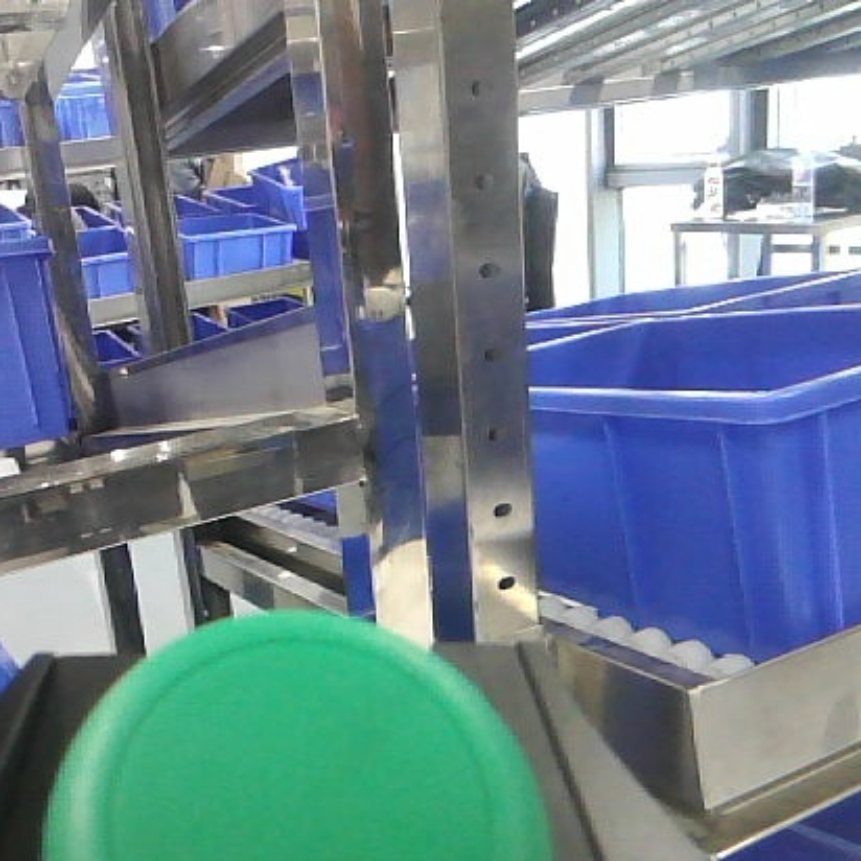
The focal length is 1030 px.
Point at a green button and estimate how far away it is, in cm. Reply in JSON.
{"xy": [297, 816], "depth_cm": 7.7}
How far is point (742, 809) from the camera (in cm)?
61.3
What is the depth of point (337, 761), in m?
0.080
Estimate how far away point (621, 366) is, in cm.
109.7
